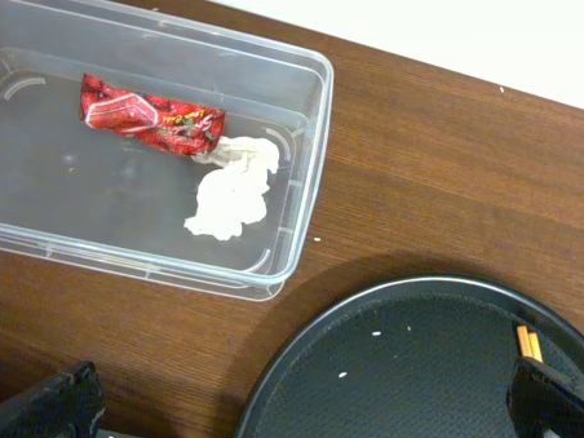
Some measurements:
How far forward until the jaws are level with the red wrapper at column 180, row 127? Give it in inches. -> 12
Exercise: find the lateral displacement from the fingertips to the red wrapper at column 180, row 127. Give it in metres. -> 0.12 to the left
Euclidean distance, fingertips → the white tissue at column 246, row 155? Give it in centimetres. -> 30
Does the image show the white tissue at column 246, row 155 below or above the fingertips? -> above
